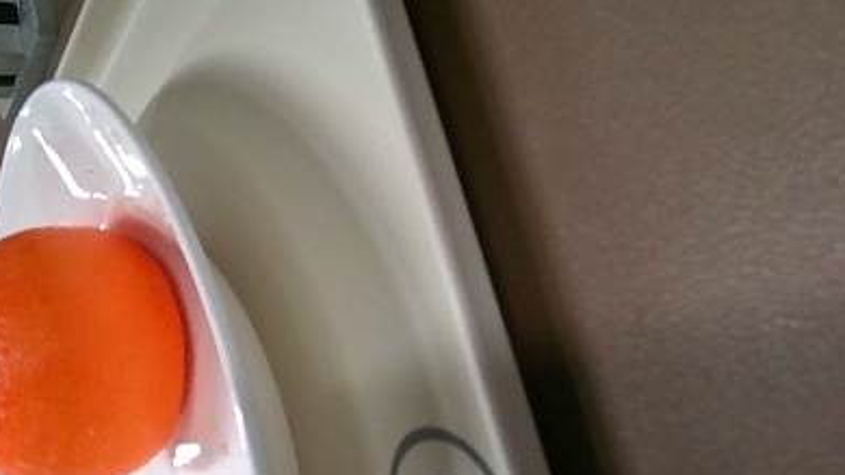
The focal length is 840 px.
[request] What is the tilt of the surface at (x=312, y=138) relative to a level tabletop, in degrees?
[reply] 0
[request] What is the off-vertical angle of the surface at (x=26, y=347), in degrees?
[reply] 30
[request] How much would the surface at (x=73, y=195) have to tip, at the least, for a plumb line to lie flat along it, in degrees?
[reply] 54
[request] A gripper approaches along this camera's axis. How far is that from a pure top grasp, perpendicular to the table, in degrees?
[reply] 51
